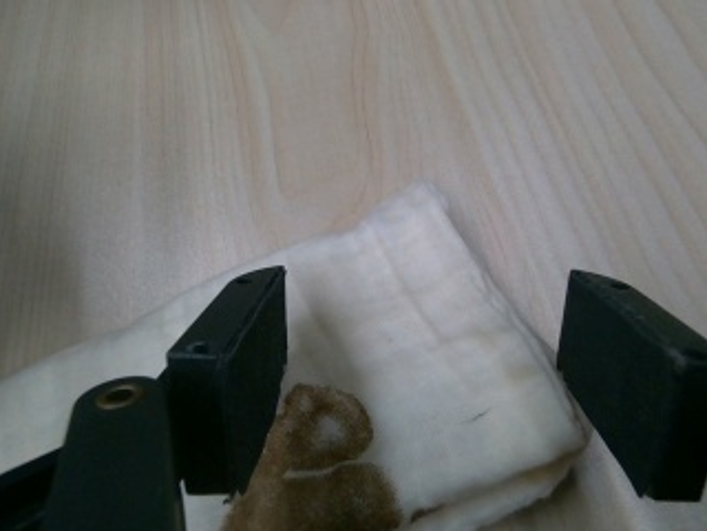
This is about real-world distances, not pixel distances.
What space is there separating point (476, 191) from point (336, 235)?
42 mm

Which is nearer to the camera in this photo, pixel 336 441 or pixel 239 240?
pixel 336 441

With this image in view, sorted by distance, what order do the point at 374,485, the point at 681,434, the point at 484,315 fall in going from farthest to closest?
the point at 484,315 > the point at 374,485 > the point at 681,434

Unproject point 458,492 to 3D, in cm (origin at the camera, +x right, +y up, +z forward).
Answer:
(2.3, -4.9, 10.2)

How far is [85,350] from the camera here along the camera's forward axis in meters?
0.130

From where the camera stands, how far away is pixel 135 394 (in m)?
0.065

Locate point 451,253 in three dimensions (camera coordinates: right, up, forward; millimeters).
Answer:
(27, 3, 129)

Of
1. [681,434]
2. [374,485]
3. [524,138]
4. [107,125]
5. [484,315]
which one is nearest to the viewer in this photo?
[681,434]

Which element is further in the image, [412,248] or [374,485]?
[412,248]

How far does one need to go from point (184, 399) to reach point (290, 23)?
0.505 feet

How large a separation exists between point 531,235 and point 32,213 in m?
0.150

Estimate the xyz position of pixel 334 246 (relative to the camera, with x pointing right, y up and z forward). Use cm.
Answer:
(-0.5, 0.5, 13.5)

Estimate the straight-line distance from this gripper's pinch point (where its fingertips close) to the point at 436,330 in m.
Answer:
0.014

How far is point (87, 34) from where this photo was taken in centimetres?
18.7

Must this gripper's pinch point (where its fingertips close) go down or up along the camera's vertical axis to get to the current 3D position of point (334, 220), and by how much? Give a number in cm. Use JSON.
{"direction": "up", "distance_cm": 1.9}

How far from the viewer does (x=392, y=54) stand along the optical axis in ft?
0.538

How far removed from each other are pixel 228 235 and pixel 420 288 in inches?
2.26

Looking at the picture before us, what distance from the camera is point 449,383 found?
93mm

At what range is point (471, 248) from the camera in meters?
0.130

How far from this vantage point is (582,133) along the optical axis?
0.142 m

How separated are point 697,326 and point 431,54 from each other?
0.378 ft

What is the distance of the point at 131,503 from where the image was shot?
4.8 cm

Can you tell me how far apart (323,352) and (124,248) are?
2.74 inches

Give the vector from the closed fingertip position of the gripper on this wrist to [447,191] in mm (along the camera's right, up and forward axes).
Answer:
(13, 28, 26)

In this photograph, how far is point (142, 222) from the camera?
0.478 feet

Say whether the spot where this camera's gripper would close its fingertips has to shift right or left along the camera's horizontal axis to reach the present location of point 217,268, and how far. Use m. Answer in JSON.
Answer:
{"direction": "left", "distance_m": 0.052}

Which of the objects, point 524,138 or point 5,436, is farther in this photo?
point 524,138
